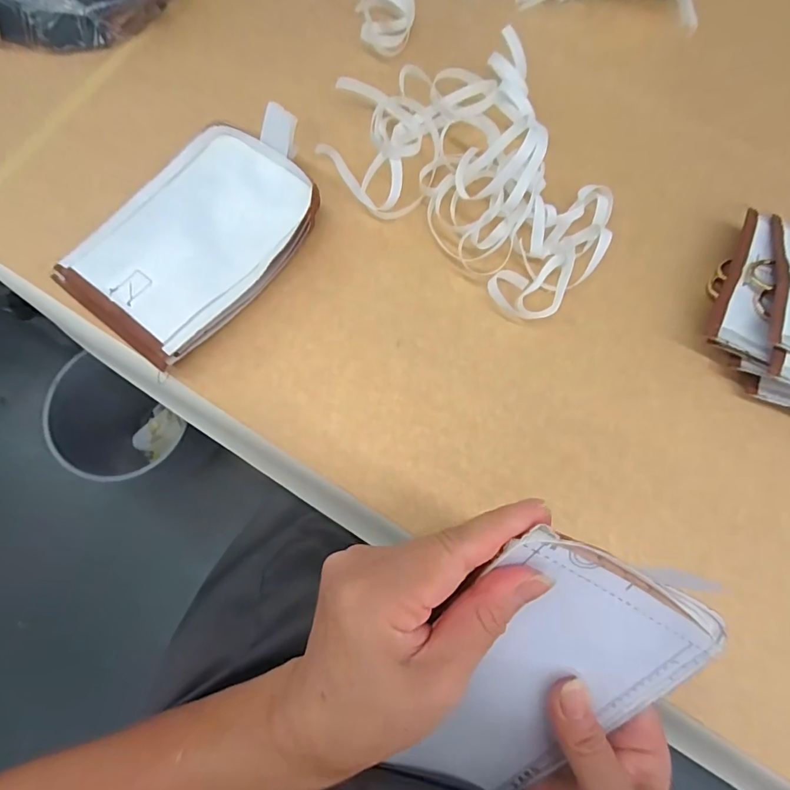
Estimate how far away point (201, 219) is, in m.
0.348
